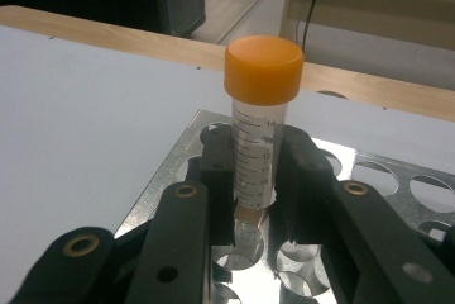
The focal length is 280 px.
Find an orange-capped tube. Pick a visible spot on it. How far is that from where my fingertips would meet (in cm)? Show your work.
Where the fingertips would meet: pixel (256, 168), depth ≈ 11.2 cm
Orange-capped tube: pixel (263, 57), depth ≈ 6.0 cm
Forward = object depth - fingertip depth = 6.0 - 11.2 = -5.2 cm
Right of the fingertips ≈ -0.3 cm
Down from the fingertips ≈ -2.7 cm
Straight-line distance = √(forward² + right² + down²) = √((-5.2)² + (-0.3)² + (-2.7)²) = 5.9 cm
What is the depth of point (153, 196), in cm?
9.6
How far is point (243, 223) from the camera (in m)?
0.09
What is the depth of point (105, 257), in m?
0.05
